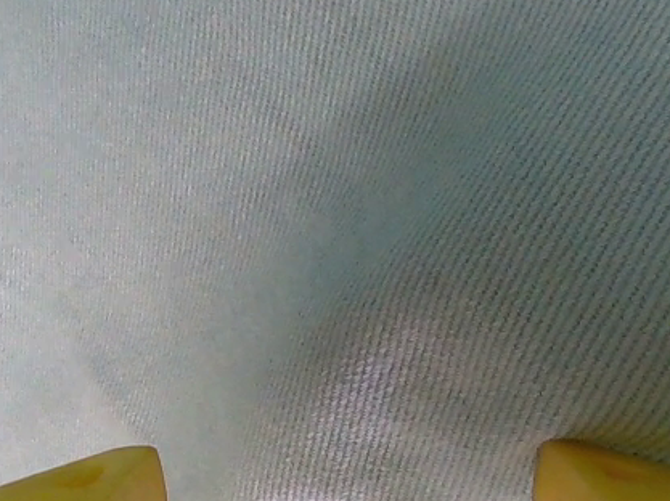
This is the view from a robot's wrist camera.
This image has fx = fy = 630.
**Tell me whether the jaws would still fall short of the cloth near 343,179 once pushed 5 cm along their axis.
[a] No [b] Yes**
a

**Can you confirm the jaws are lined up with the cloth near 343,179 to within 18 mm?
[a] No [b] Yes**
a

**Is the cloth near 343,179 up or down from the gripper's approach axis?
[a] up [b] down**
a

